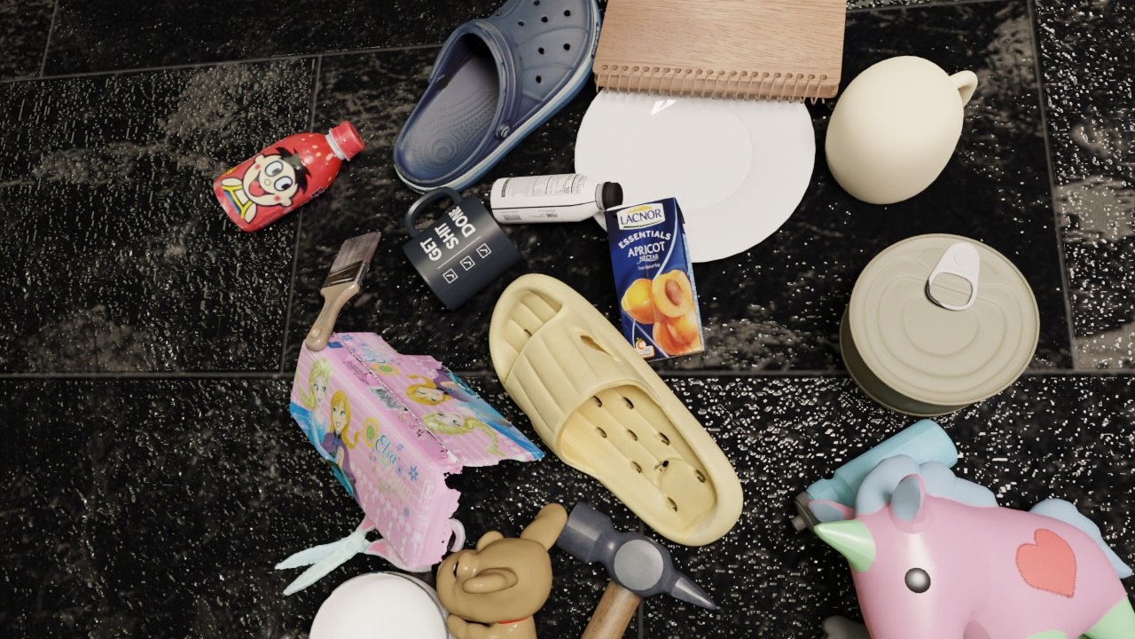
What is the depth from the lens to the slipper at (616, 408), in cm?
63.3
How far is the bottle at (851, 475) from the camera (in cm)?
61.5
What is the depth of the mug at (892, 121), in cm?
65.0
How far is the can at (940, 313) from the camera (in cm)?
61.8
